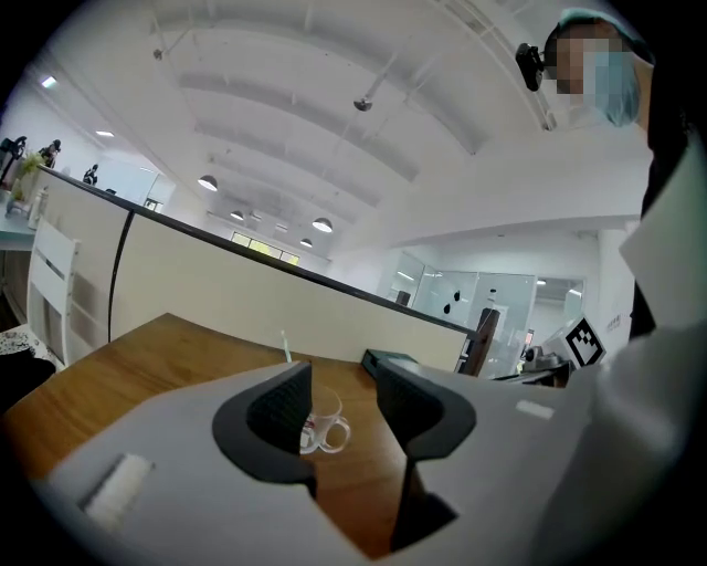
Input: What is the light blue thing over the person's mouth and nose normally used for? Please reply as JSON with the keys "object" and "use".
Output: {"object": "face mask", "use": "covering the mouth and nose to limit the spread of germs or dust"}
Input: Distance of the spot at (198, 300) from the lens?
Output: The camera is 0.42 metres from the spot at (198, 300).
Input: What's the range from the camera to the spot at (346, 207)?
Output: Around 4.81 metres.
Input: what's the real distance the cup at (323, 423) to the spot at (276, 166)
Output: approx 5.17 metres
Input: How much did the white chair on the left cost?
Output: Can't tell from the photo.
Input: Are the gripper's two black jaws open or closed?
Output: Open.
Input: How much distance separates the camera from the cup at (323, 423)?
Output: I'd say 0.20 metres.
